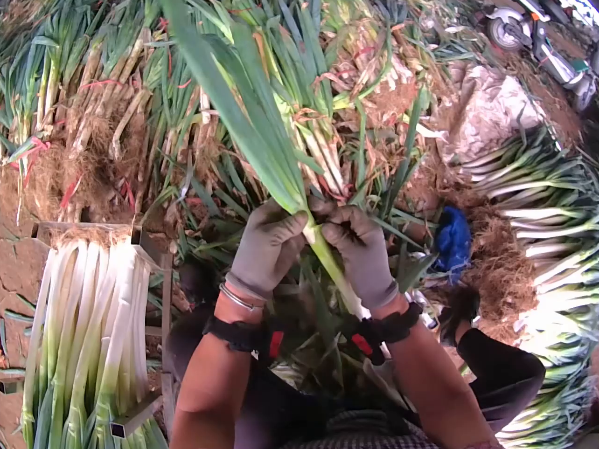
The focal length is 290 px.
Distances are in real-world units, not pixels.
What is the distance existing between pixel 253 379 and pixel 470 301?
72.8 cm

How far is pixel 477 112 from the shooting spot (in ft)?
3.71

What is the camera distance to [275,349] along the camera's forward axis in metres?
0.35

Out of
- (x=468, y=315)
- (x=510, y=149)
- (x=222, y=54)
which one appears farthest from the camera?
(x=510, y=149)

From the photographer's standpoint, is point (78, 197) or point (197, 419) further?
point (78, 197)

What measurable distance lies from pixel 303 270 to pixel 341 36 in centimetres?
67.9

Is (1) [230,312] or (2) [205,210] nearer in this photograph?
(1) [230,312]

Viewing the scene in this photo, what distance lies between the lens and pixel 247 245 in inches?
12.83

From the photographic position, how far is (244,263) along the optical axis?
1.056 feet

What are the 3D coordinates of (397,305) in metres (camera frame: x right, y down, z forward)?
(0.120, 0.101, 0.328)

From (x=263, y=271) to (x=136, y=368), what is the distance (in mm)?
402

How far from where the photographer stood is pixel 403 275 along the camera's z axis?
681 mm

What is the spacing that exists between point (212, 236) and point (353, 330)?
1.736 ft

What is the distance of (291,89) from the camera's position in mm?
671

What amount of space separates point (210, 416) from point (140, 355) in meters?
0.35

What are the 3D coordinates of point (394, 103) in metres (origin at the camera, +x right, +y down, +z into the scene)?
(0.277, -0.351, 0.749)

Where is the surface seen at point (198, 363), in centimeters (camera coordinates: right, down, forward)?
(-12.1, 16.6, 29.8)

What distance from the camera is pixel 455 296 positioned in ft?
2.65

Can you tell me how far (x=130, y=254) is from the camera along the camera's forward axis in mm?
483

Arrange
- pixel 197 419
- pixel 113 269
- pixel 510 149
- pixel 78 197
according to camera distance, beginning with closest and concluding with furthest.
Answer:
pixel 197 419
pixel 113 269
pixel 78 197
pixel 510 149

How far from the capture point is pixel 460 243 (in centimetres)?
82.4

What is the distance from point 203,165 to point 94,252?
35.5cm
